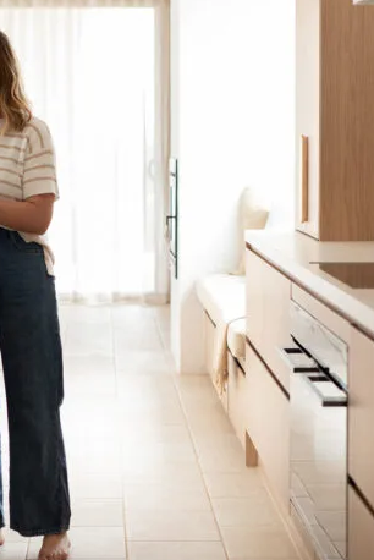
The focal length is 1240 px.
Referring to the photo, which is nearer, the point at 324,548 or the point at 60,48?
the point at 324,548

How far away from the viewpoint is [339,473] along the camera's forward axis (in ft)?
8.47

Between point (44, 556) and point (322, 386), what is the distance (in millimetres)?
1020

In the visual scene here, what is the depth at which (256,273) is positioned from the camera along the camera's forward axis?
393 centimetres

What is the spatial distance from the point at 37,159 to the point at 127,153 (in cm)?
536

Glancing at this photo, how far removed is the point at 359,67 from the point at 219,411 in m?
1.85

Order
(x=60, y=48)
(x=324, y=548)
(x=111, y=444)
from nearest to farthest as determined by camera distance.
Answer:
(x=324, y=548) → (x=111, y=444) → (x=60, y=48)

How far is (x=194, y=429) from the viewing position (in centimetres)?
491

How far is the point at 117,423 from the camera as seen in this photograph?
5.02 meters

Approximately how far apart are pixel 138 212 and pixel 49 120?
878 mm

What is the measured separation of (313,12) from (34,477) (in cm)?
172

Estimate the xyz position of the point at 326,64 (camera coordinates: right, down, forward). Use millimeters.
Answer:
(429, -664, 3854)

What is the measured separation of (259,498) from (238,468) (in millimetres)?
367

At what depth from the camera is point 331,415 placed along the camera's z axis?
8.62ft

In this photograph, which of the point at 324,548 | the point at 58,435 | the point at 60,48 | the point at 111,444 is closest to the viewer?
the point at 324,548

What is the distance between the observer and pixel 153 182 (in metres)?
8.55

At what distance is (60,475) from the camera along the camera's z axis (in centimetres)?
332

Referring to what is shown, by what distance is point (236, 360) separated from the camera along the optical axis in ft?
14.7

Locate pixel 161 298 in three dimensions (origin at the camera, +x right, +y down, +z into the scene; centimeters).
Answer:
(-17, 13, 848)

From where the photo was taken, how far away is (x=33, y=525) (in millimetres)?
3289

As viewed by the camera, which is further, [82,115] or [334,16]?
[82,115]

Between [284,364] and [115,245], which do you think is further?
[115,245]

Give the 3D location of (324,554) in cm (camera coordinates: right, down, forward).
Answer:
(30, 60, 276)
